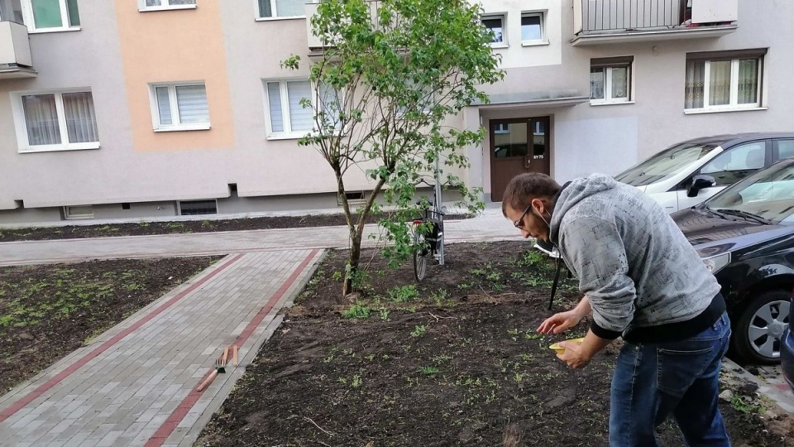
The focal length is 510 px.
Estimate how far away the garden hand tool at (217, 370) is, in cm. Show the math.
Edge pixels: (229, 348), (198, 391)
Physical size parallel to the image plane ≈ 44.5 cm
Apparent size = √((229 - 198)² + (391 - 348)²) = 53 px
Depth = focal length × physical size / apparent size = 510 × 44.5 / 53 = 428.2 cm
